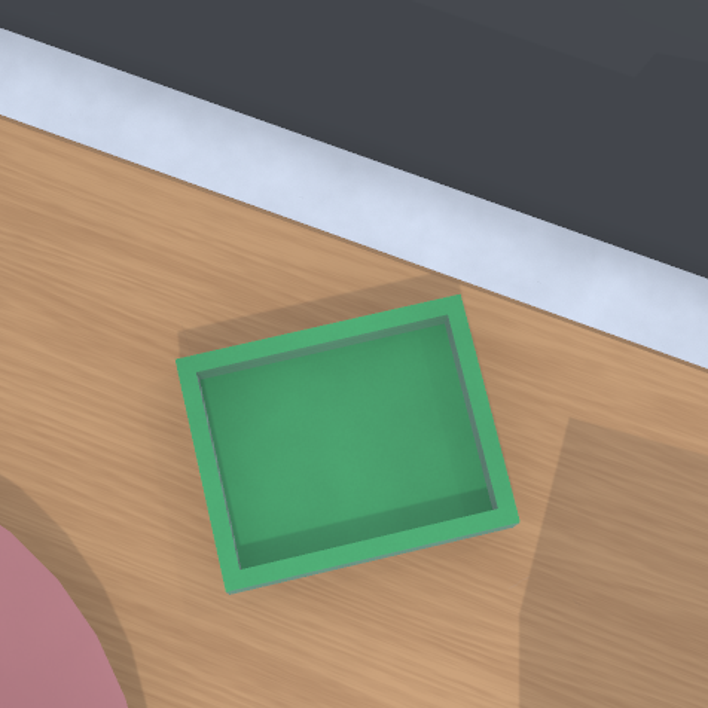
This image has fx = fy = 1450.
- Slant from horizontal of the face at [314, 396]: 0 deg
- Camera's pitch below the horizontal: 78 deg
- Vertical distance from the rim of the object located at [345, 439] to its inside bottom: 12 mm
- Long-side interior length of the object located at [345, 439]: 79 mm
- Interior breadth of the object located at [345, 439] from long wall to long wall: 61 mm
